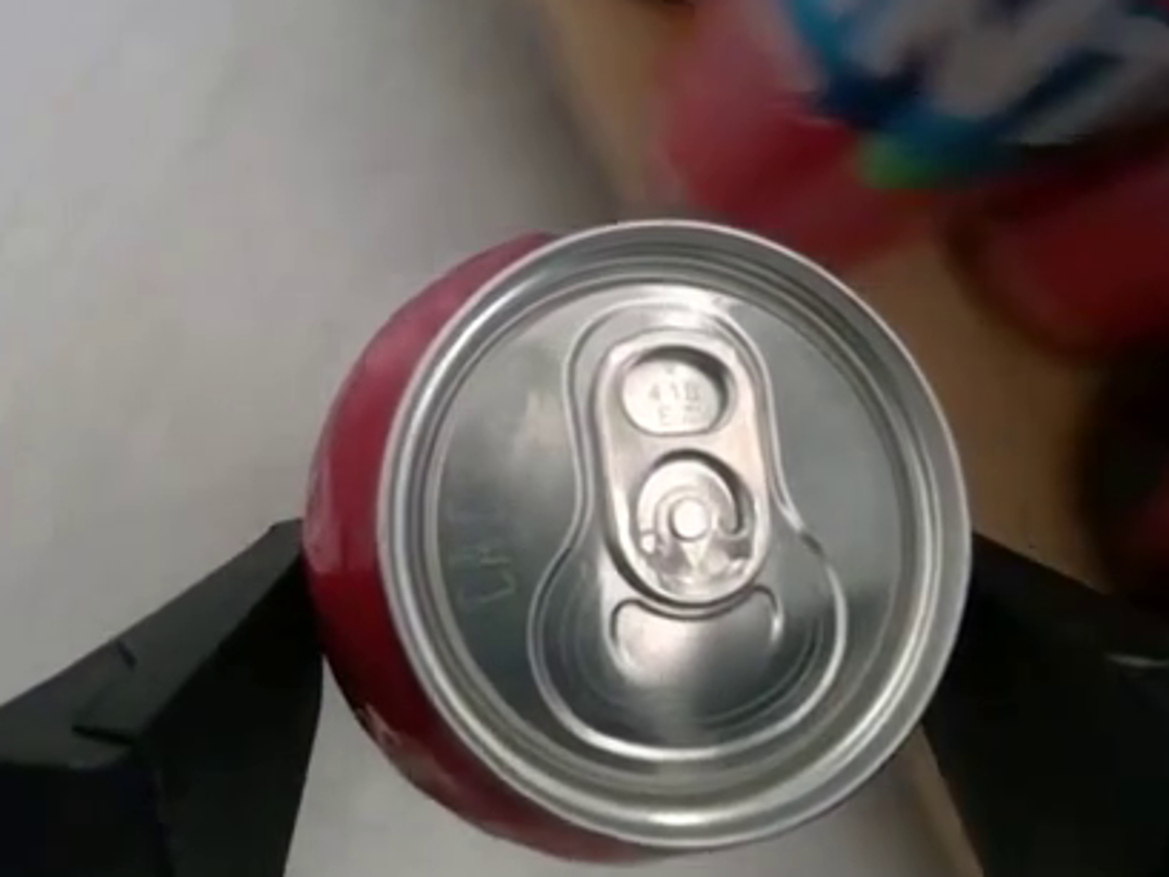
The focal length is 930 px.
Tell me the width of the can at (635,527) in the real world.
A. 6 cm B. 2 cm C. 4 cm D. 1 cm
A.

The can at (635,527) — depth?
A. 4 cm B. 8 cm C. 1 cm D. 2 cm
B.

